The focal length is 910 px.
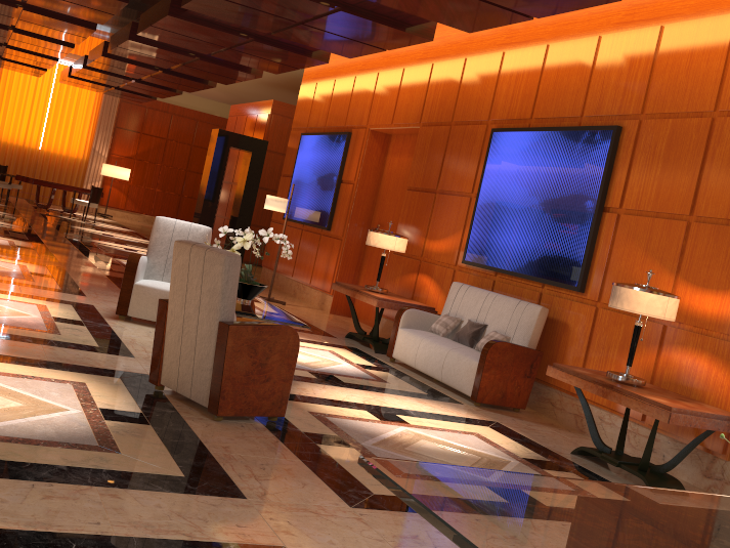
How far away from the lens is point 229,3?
9.51 meters

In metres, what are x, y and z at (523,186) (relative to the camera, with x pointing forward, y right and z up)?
(8.83, 1.54, 0.85)

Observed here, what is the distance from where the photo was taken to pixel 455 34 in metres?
10.8

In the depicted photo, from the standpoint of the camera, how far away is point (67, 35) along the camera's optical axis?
14.4 m

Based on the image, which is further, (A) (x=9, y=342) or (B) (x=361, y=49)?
(B) (x=361, y=49)

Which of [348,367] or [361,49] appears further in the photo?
[361,49]

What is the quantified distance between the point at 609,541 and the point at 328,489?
265cm

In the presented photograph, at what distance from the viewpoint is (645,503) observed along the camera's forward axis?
2.26 metres

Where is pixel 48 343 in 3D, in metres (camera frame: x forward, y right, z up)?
(6.30, -2.21, -0.49)

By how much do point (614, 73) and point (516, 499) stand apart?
21.8ft

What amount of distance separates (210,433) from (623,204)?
4.29 metres

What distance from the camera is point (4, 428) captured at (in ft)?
13.6

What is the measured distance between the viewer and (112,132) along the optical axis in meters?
26.8

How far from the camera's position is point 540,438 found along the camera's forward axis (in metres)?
6.90

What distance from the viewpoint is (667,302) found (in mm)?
6126

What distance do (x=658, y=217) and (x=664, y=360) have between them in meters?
1.14

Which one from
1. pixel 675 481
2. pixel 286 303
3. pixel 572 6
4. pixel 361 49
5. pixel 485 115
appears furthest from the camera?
pixel 286 303

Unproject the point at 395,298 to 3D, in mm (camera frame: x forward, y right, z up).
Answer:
(9772, 329, -263)

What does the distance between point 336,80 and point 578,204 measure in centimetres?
684

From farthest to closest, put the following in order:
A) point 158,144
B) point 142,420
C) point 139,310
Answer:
point 158,144 > point 139,310 > point 142,420

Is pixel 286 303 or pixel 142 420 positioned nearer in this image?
pixel 142 420

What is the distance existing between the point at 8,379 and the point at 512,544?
4070mm

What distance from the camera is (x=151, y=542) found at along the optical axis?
324 cm
